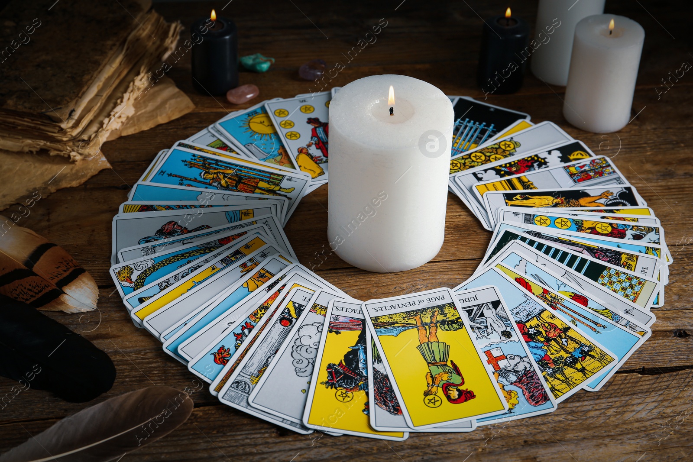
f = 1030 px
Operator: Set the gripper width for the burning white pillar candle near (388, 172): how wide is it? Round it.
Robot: 0.08 m
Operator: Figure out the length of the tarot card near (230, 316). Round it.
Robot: 0.12 m
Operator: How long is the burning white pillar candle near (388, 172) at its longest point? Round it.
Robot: 0.14 m
